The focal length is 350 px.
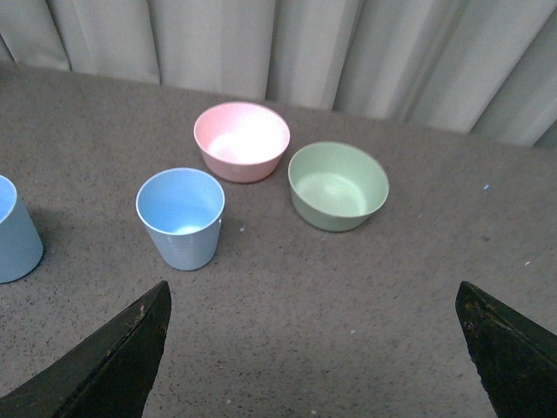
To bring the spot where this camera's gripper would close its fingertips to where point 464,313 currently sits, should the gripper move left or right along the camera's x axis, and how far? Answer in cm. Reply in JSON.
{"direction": "right", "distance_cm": 4.4}

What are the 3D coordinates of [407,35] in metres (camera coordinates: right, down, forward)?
(0.182, -0.251, 0.485)

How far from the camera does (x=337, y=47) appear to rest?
0.494 metres

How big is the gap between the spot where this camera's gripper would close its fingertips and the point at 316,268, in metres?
0.281

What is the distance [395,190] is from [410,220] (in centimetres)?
5.2

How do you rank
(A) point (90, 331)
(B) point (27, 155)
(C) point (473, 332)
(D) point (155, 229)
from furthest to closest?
1. (B) point (27, 155)
2. (A) point (90, 331)
3. (D) point (155, 229)
4. (C) point (473, 332)

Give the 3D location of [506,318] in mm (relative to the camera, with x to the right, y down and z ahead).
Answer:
(53, 25, 81)

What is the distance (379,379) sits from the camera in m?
0.313

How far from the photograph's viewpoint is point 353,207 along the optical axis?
0.436 meters

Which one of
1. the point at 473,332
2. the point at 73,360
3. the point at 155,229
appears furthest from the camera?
the point at 155,229

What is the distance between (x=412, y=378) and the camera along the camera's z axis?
31.8 cm

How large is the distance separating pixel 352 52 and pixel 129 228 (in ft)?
1.362

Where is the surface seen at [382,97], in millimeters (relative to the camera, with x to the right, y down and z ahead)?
(169, -190, 565)

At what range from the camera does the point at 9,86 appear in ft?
1.672

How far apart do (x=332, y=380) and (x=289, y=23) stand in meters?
0.460

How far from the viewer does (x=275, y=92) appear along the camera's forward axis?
583mm

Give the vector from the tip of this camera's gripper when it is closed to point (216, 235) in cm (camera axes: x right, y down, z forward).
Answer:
(-6.8, -0.1, 23.0)

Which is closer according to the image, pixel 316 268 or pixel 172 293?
pixel 172 293

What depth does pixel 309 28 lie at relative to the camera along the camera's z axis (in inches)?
19.03

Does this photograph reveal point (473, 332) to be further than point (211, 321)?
No

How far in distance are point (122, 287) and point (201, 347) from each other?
3.91 inches

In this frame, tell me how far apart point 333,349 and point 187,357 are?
0.134m

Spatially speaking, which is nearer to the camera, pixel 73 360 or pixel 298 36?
pixel 73 360

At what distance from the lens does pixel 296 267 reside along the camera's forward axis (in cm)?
37.5

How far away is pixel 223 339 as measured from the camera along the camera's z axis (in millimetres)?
319

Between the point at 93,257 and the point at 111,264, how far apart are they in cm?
2.1

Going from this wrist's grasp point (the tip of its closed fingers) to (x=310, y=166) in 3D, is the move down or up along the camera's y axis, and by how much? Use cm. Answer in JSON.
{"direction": "up", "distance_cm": 8.2}
